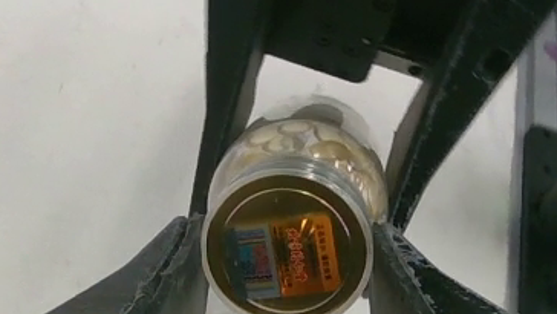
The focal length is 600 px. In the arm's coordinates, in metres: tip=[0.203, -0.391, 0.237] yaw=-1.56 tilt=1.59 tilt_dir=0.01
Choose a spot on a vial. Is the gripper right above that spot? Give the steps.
Vial: pixel (297, 195)
Spot straight below the gripper: (290, 235)
Offset right in the picture ≈ -0.001 m
Offset up in the picture ≈ -0.002 m
Picture right, in the arm's axes = (cos(yaw), sin(yaw)) = (cos(-1.56), sin(-1.56)) = (0.011, -1.000)
Picture up, in the arm's axes = (-sin(yaw), cos(yaw)) = (1.000, 0.011)
Move = offset right * picture right + offset up * picture up = -0.001 * (0.011, -1.000) + (-0.002) * (1.000, 0.011) = (-0.002, 0.001) m
Goal = tip + move = (0.203, -0.391) + (-0.002, 0.001) = (0.201, -0.390) m
Distance to move = sqrt((-0.002)^2 + 0.001^2) = 0.002 m
Lined up (within 0.02 m)? 0.002 < 0.02, so yes
